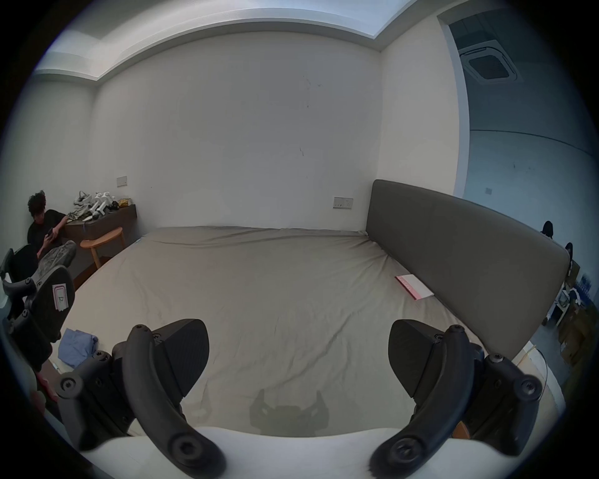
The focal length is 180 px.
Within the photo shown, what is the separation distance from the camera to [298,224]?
151.0cm

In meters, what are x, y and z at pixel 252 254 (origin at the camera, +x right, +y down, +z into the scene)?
(-0.283, 0.092, 1.046)

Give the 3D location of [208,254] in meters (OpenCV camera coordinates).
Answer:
(-0.557, 0.093, 0.987)

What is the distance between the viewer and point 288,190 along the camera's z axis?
1.392 meters

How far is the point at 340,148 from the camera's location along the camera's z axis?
1.302 metres

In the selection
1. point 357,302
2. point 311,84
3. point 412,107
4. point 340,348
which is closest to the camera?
point 340,348

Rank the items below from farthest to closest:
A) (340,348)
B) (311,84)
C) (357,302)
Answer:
1. (311,84)
2. (357,302)
3. (340,348)

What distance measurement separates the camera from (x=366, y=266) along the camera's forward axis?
3.301 ft

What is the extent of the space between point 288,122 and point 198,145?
0.748 m

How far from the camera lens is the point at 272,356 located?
458mm

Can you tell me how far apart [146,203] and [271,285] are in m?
1.493

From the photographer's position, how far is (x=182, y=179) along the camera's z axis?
48.30 inches

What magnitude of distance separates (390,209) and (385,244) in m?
0.266

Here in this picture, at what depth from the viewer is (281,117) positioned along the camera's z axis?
3.795 ft

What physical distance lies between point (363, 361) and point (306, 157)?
53.07 inches

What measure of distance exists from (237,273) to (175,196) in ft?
3.362

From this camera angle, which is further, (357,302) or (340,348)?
(357,302)

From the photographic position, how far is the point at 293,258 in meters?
1.040

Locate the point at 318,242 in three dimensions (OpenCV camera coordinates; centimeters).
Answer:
(13.6, 2.2, 128.0)

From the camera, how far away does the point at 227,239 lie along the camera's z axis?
1221mm

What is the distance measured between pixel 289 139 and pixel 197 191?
0.862 metres

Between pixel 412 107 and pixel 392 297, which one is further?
pixel 412 107

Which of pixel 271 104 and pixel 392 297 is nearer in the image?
pixel 392 297
